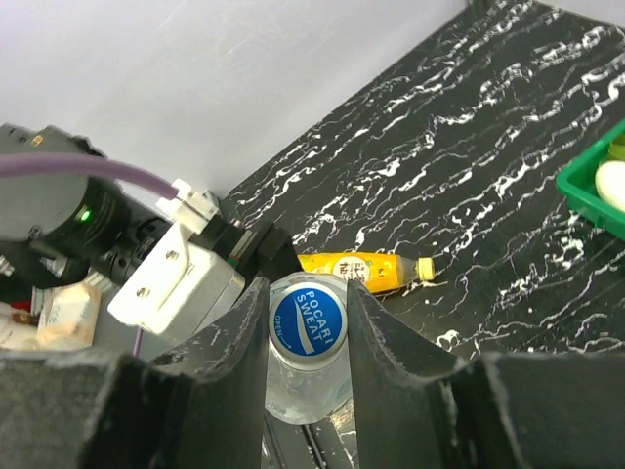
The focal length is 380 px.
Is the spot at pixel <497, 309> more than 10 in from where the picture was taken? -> Yes
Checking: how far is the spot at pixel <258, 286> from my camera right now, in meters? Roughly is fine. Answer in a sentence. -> Looking through the camera, the spot at pixel <258, 286> is about 0.13 m away.
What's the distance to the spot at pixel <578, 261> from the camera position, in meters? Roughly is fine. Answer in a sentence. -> Seen from the camera, the spot at pixel <578, 261> lies at a depth of 0.46 m.
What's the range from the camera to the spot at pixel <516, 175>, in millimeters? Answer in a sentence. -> In this image, the depth of the spot at pixel <516, 175> is roughly 558 mm.
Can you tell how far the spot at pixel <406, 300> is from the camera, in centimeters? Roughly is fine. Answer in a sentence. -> Measured from the camera, the spot at pixel <406, 300> is 54 cm away.
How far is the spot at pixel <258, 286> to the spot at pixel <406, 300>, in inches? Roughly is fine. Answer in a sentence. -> The spot at pixel <258, 286> and the spot at pixel <406, 300> sit about 18 in from each other.
